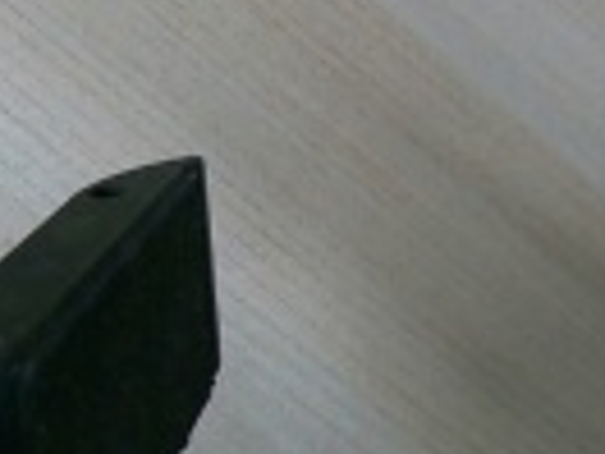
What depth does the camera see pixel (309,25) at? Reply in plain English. About 5.4 inches from the camera.
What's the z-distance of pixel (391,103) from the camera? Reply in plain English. 5.4 inches, roughly.
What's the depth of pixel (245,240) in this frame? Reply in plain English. Pixel (245,240) sits about 5.6 inches away.
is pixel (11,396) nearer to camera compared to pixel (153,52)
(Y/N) Y
